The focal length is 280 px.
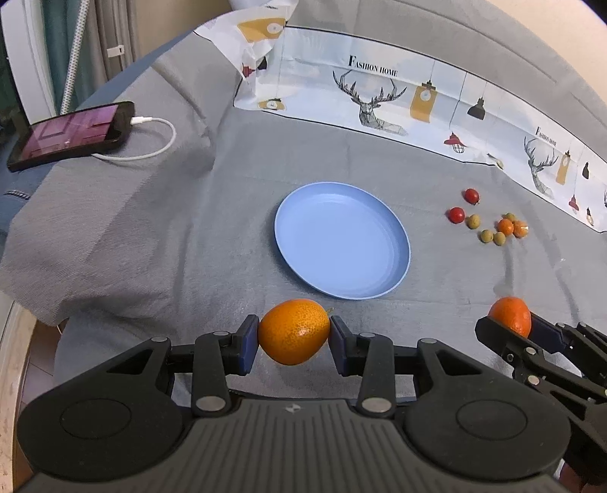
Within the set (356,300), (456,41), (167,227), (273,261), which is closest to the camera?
(167,227)

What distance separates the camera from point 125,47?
608 mm

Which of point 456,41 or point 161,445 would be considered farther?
point 456,41

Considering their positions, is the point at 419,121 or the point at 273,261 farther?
the point at 419,121

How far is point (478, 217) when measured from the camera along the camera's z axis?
0.458 m

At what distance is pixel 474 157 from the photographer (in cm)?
58.9

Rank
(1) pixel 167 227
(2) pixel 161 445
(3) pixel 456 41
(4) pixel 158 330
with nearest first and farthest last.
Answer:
(2) pixel 161 445
(4) pixel 158 330
(1) pixel 167 227
(3) pixel 456 41

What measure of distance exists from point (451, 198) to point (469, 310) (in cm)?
24.4

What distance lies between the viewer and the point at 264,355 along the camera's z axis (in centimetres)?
30.3

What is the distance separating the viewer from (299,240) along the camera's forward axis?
1.245 ft

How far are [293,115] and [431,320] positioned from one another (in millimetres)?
485

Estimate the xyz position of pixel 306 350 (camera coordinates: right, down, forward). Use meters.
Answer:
(0.005, 0.044, 0.124)

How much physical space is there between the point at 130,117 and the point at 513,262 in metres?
0.656

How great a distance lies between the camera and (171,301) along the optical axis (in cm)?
26.9

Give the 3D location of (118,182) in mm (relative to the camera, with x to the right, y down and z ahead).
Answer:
(-164, -66, 219)

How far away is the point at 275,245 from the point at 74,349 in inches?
10.85

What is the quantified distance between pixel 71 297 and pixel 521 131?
1.021 meters

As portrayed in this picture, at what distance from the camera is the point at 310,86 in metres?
0.618

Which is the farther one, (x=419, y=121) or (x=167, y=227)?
(x=419, y=121)

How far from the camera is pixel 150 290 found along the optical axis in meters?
0.244

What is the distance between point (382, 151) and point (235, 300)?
0.427 m

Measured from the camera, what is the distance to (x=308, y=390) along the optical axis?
29.2 cm

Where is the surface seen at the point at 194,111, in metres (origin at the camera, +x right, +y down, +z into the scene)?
(-0.138, -0.193, 0.331)
